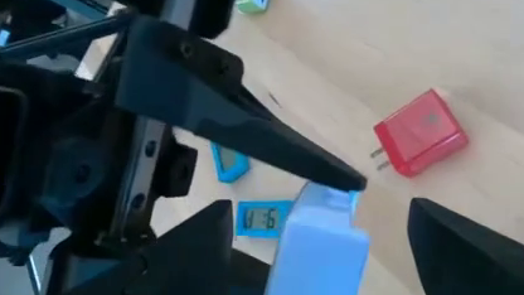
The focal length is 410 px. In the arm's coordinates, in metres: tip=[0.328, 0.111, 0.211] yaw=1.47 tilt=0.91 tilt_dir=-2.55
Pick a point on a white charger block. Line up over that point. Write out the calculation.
White charger block: pixel (323, 248)
Where the gripper would land: (326, 217)
Error right in the picture ≈ 0.018 m
Error up in the picture ≈ -0.010 m
Picture right, in the arm's axes = (cos(yaw), sin(yaw)) = (cos(1.47), sin(1.47)) = (0.101, 0.995)
Picture up, in the arm's axes = (-sin(yaw), cos(yaw)) = (-0.995, 0.101)
Move = error right × picture right + error up × picture up = 0.018 × (0.101, 0.995) + (-0.010) × (-0.995, 0.101) = (0.012, 0.017) m
New position = tip + move = (0.328, 0.111) + (0.012, 0.017) = (0.340, 0.128) m
Distance to move = √(0.012² + 0.017²) = 0.021 m
Lined up to begin with (within 0.02 m)? 0.021 ≥ 0.02, so no
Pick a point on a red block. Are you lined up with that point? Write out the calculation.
Red block: pixel (421, 133)
Where the gripper would land: (326, 217)
Error right in the picture ≈ -0.045 m (as if seen from straight overhead; perspective puts the point's pixel right of the landing spot)
Error up in the picture ≈ 0.086 m
Picture right, in the arm's axes = (cos(yaw), sin(yaw)) = (cos(1.47), sin(1.47)) = (0.101, 0.995)
Picture up, in the arm's axes = (-sin(yaw), cos(yaw)) = (-0.995, 0.101)
Move = error right × picture right + error up × picture up = -0.045 × (0.101, 0.995) + 0.086 × (-0.995, 0.101) = (-0.090, -0.036) m
New position = tip + move = (0.328, 0.111) + (-0.090, -0.036) = (0.238, 0.075) m
Distance to move = √((-0.090)² + (-0.036)²) = 0.097 m
Lined up (within 0.02 m)? 0.097 ≥ 0.02, so no
